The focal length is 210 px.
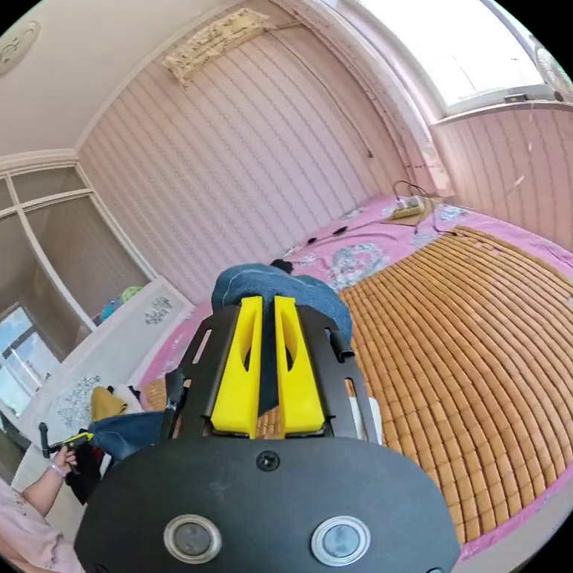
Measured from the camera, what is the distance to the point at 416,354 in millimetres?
414

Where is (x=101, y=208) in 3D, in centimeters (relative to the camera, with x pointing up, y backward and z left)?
(81.8, -147.6, 182.1)

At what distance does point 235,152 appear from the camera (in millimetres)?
1489

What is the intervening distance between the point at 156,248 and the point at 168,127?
1146 mm

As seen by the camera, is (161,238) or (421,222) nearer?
(421,222)

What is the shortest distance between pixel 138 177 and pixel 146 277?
99.2 cm

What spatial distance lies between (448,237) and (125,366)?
2.179 metres

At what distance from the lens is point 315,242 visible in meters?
1.556

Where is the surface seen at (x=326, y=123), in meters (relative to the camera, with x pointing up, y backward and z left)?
(1.348, -1.415, -0.358)

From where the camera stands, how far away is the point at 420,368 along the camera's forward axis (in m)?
0.381

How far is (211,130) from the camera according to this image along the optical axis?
1.383 metres

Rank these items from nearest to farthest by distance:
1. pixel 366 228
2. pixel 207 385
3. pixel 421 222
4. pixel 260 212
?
pixel 207 385 < pixel 421 222 < pixel 366 228 < pixel 260 212

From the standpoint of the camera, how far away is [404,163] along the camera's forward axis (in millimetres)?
1521

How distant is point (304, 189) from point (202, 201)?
880 millimetres

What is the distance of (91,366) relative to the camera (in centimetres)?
104.0

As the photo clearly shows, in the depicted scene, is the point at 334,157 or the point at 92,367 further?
the point at 334,157

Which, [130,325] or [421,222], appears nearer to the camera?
[421,222]

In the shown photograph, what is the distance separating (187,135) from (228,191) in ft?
2.083

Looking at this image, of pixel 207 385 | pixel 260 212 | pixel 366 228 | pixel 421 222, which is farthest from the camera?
pixel 260 212

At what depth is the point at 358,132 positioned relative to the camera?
57.04 inches

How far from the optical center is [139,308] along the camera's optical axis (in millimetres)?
1604

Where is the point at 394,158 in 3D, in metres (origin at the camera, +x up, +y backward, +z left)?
(1.140, -1.527, -0.972)

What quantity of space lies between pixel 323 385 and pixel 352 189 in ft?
6.245
